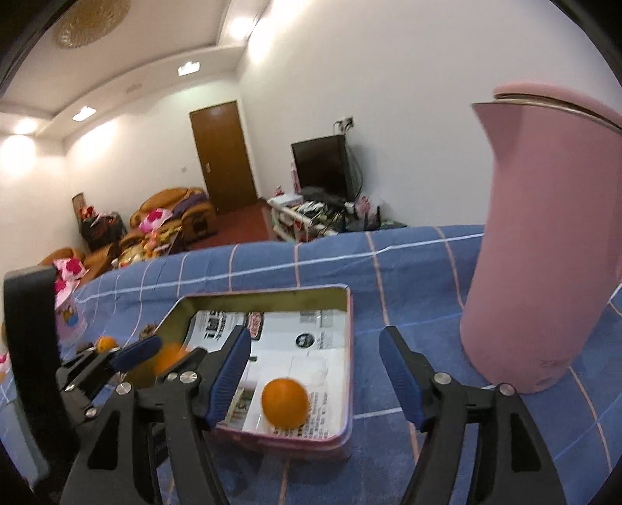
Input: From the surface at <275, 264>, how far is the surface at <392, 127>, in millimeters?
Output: I get 1212 millimeters.
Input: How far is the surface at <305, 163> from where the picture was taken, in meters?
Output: Roughly 1.853 meters.
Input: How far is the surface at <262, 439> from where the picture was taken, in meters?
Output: About 0.111 meters from the camera.
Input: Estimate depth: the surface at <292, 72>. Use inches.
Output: Its depth is about 66.9 inches.
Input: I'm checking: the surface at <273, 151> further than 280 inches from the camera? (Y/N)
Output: N
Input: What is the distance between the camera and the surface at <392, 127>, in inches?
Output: Depth: 43.1 inches.
